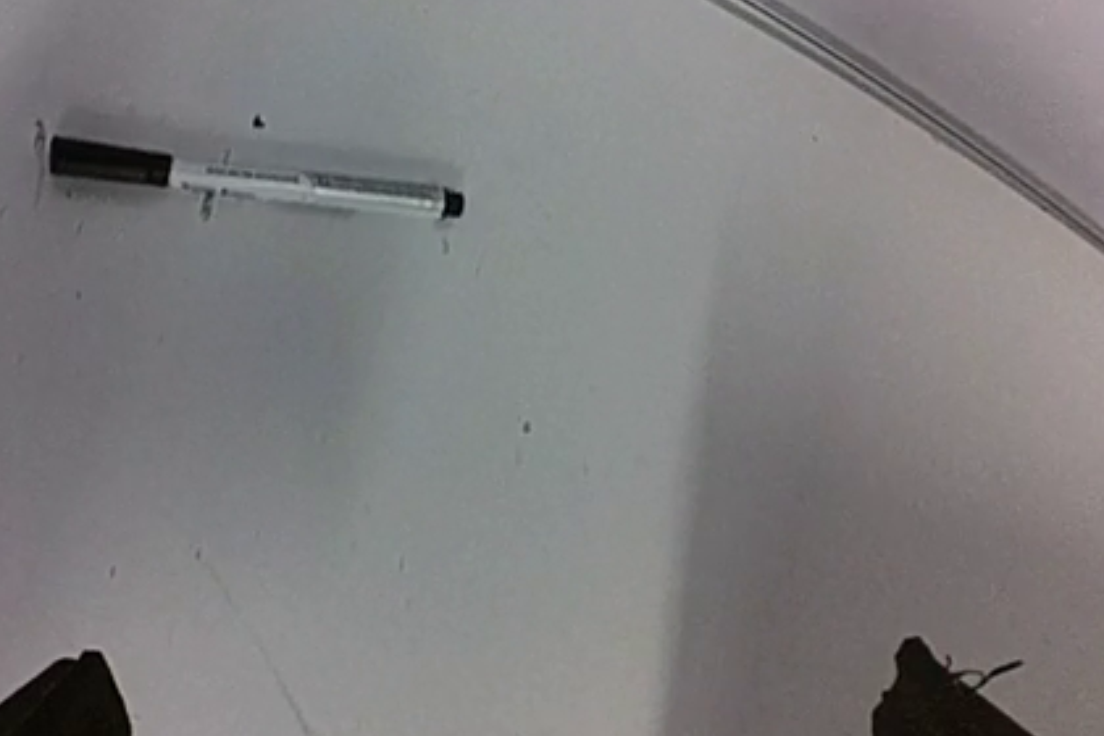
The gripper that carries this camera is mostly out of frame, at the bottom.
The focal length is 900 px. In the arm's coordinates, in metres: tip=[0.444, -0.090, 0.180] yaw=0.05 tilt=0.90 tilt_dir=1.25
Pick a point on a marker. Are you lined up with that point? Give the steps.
Marker: at (72, 159)
Spot straight below the gripper: (258, 638)
Error right in the image ≈ -0.074 m
Error up in the image ≈ 0.144 m
Image right, in the arm's axes = (cos(yaw), sin(yaw)) = (cos(0.05), sin(0.05)) = (0.999, 0.050)
Image up, in the arm's axes = (-sin(yaw), cos(yaw)) = (-0.050, 0.999)
Move = error right × image right + error up × image up = -0.074 × (0.999, 0.050) + 0.144 × (-0.050, 0.999) = (-0.081, 0.140) m
Target = tip + move = (0.444, -0.090) + (-0.081, 0.140) = (0.363, 0.050) m
Length of the move = √((-0.081)² + 0.140²) = 0.162 m
Lined up (within 0.02 m)? 0.162 ≥ 0.02, so no
